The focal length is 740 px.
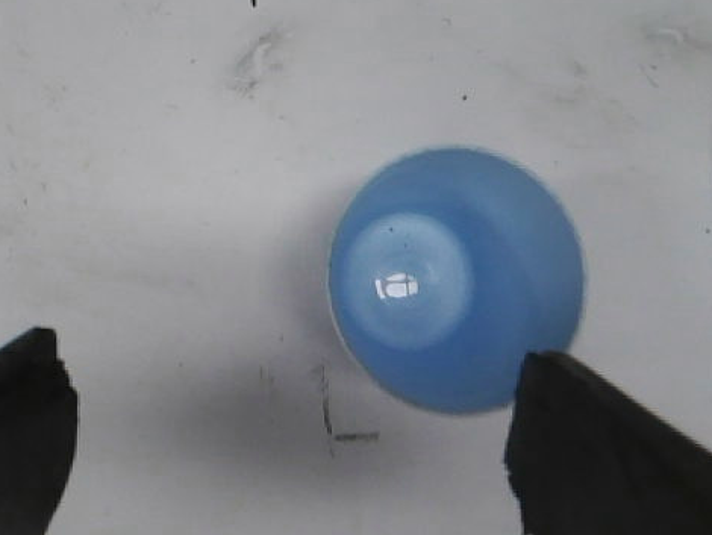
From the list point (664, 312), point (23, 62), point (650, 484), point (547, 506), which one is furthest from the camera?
point (664, 312)

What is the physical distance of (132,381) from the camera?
0.924ft

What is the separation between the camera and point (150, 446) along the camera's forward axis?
281mm

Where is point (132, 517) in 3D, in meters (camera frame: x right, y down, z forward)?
(-0.083, 0.093, 0.279)

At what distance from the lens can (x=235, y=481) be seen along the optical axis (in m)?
0.284

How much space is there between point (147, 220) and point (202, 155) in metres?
0.033

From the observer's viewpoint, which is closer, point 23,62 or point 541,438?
point 541,438

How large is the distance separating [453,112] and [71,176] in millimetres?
154

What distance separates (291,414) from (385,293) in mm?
59

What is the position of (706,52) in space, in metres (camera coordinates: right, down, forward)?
(0.145, -0.090, 0.316)

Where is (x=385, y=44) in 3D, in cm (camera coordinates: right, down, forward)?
(1.2, -9.1, 30.1)

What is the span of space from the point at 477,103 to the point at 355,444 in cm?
14.4

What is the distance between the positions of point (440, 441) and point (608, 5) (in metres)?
0.191

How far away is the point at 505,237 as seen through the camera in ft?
0.861

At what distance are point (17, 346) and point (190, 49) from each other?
0.217 m

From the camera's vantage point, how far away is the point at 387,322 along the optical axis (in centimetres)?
29.4

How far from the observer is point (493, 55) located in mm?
306

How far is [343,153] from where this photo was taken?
296mm

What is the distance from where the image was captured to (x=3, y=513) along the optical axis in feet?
0.303

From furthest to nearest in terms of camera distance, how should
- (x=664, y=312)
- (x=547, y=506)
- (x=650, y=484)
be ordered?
(x=664, y=312) → (x=547, y=506) → (x=650, y=484)

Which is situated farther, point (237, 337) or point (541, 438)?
point (237, 337)

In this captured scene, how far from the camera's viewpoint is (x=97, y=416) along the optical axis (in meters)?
0.279

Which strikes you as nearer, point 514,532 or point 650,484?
point 650,484
